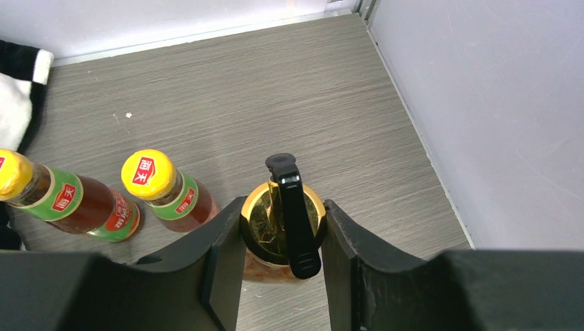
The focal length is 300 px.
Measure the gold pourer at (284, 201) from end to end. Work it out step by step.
True size ≈ 4.2 cm
Edge pixels: (278, 266), (290, 154)
Size in pixels = √((290 - 278)² + (266 - 154)²) = 113 px
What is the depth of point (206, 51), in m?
0.457
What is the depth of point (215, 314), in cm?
7.6
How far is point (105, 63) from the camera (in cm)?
43.5
